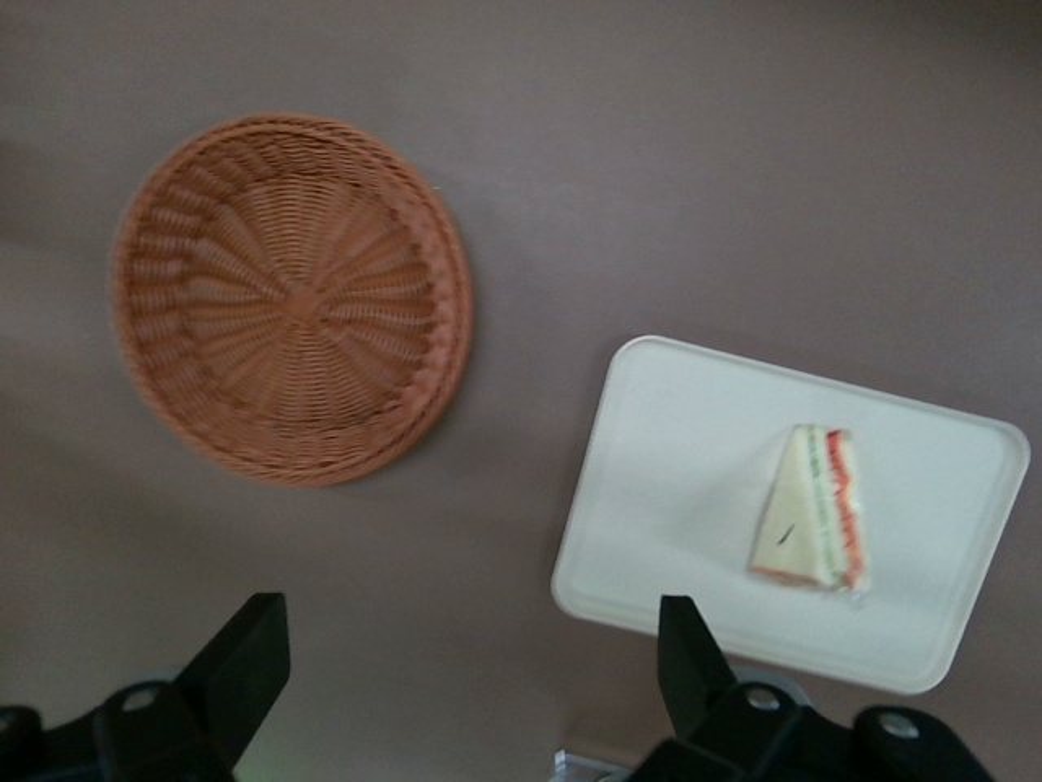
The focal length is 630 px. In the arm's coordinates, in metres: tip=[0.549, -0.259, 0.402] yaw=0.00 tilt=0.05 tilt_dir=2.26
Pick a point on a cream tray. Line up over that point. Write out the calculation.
Cream tray: at (684, 473)
Going straight down, the gripper lands at: (524, 402)
Error right in the image ≈ 0.142 m
Error up in the image ≈ -0.065 m
Image right, in the arm's axes = (cos(yaw), sin(yaw)) = (cos(0.00), sin(0.00)) = (1.000, 0.000)
Image up, in the arm's axes = (-sin(yaw), cos(yaw)) = (0.000, 1.000)
Move = error right × image right + error up × image up = 0.142 × (1.000, 0.000) + (-0.065) × (0.000, 1.000) = (0.142, -0.065) m
New position = tip + move = (0.549, -0.259) + (0.142, -0.065) = (0.691, -0.324) m
Distance to move = √(0.142² + (-0.065)²) = 0.156 m
Already lined up (within 0.02 m)? 0.156 ≥ 0.02, so no
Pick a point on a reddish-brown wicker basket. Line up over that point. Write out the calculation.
Reddish-brown wicker basket: at (295, 294)
Going straight down, the gripper lands at: (524, 402)
Error right in the image ≈ -0.193 m
Error up in the image ≈ 0.098 m
Image right, in the arm's axes = (cos(yaw), sin(yaw)) = (cos(0.00), sin(0.00)) = (1.000, 0.000)
Image up, in the arm's axes = (-sin(yaw), cos(yaw)) = (0.000, 1.000)
Move = error right × image right + error up × image up = -0.193 × (1.000, 0.000) + 0.098 × (0.000, 1.000) = (-0.193, 0.098) m
New position = tip + move = (0.549, -0.259) + (-0.193, 0.098) = (0.356, -0.161) m
Distance to move = √((-0.193)² + 0.098²) = 0.216 m
Already lined up (within 0.02 m)? 0.216 ≥ 0.02, so no
